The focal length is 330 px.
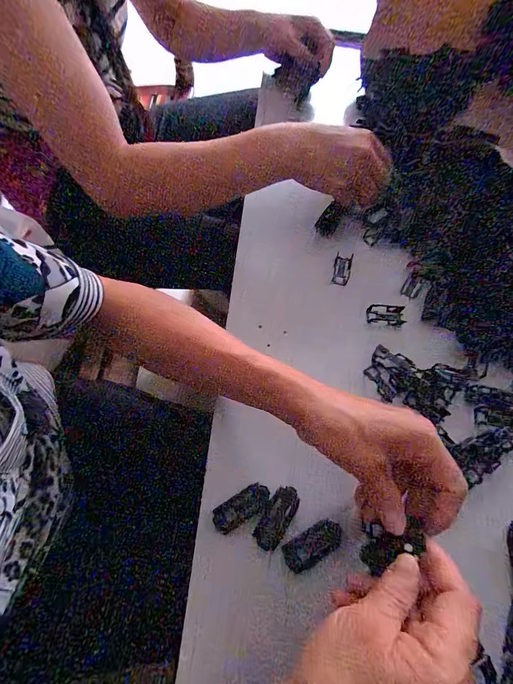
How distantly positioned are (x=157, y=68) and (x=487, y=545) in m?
1.299

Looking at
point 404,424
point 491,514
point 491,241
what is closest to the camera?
point 404,424

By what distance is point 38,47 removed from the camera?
0.300 m

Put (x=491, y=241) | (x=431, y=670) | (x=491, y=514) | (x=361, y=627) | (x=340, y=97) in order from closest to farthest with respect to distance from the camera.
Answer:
1. (x=431, y=670)
2. (x=361, y=627)
3. (x=491, y=514)
4. (x=491, y=241)
5. (x=340, y=97)

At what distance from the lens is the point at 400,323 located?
0.364m

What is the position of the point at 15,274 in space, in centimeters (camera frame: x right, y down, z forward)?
(-16.2, -4.6, 22.0)

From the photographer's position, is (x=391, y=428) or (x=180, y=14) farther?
(x=180, y=14)

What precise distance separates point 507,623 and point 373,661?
0.562 feet

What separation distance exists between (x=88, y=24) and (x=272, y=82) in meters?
0.313

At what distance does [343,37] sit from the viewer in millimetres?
622

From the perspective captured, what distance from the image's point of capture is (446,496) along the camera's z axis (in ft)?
0.728

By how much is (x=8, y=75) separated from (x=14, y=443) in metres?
0.386

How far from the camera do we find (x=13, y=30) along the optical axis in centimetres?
29.4

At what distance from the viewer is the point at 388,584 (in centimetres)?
20.3

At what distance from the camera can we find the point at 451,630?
17.3 cm

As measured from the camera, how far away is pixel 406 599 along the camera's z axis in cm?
19.7

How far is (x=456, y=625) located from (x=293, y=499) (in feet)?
0.419

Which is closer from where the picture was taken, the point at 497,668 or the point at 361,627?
the point at 361,627

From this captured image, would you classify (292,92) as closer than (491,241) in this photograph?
No

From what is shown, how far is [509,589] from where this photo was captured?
10.49 inches

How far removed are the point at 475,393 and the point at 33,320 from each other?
0.402 meters

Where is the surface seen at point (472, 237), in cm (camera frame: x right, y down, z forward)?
(26.3, -12.6, 39.6)

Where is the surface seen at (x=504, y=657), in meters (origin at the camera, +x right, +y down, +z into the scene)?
(0.187, 0.238, 0.246)
